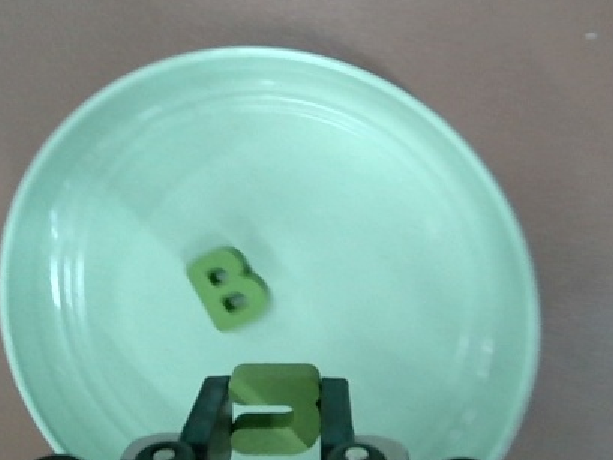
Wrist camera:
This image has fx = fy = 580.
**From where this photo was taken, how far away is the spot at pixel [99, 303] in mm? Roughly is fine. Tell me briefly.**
Close to 242 millimetres.

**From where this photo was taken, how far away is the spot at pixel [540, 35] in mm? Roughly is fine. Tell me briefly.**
Close to 202 millimetres.

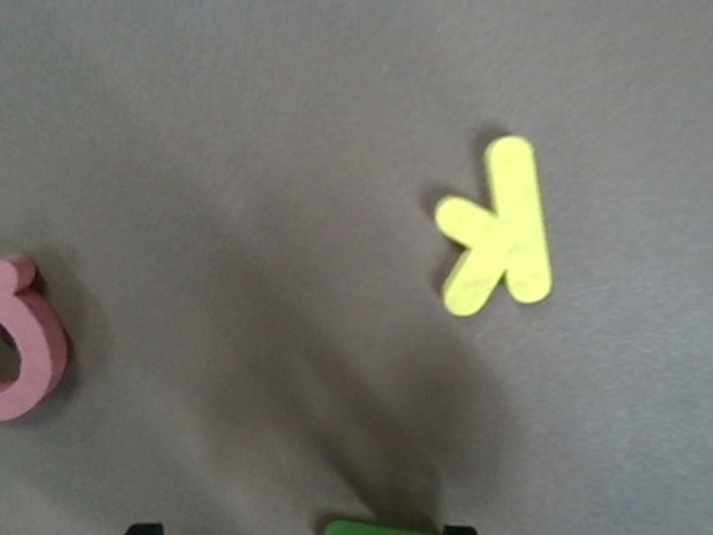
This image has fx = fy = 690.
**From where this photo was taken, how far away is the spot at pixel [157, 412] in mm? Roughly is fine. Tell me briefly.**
Close to 158 millimetres.

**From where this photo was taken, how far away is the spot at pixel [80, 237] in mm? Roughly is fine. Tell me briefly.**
Close to 151 millimetres.

